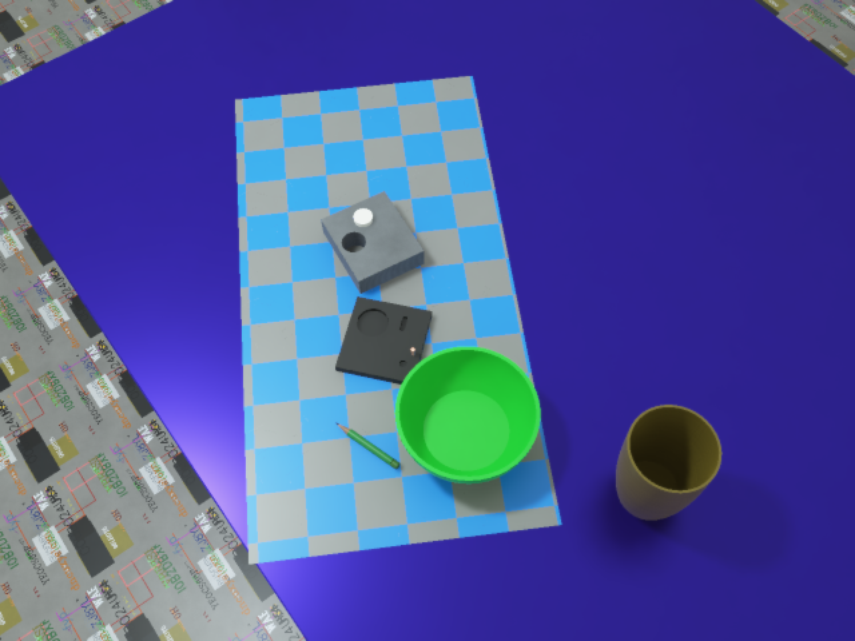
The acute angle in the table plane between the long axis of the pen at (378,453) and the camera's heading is 53 deg.
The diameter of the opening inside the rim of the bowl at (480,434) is 0.153 m.
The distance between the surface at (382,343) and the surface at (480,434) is 0.166 m.
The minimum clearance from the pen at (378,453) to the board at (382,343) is 0.067 m.
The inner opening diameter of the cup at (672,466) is 0.089 m.
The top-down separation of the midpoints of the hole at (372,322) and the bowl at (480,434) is 0.181 m.
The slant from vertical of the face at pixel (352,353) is 90 deg.
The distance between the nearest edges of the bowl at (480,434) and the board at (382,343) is 0.021 m.
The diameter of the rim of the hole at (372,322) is 0.040 m.
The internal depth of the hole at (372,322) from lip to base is 0.006 m.
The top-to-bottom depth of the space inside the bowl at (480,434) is 0.056 m.
